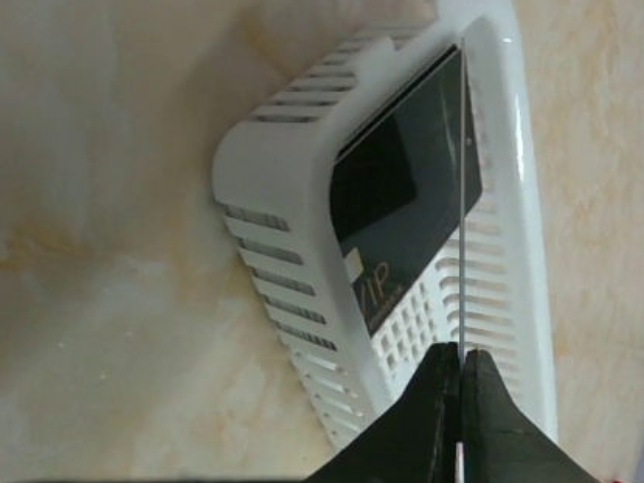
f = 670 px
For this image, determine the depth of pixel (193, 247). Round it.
around 17 centimeters
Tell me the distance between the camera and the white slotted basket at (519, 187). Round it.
around 22 centimeters
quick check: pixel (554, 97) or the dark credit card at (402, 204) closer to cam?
the dark credit card at (402, 204)
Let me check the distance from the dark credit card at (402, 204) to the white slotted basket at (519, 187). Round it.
around 6 centimeters
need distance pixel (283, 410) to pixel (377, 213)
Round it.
around 7 centimeters
